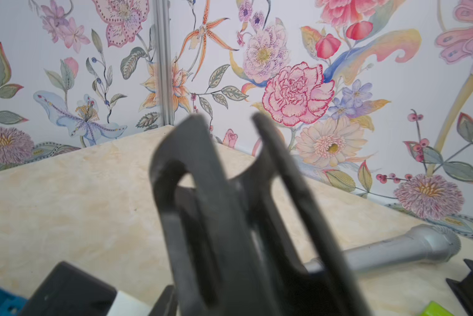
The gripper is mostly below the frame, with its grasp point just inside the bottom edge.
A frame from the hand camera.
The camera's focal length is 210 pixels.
What is the separation between the fingertips and the silver microphone at <430, 244> in inches? Answer: 13.7 inches.
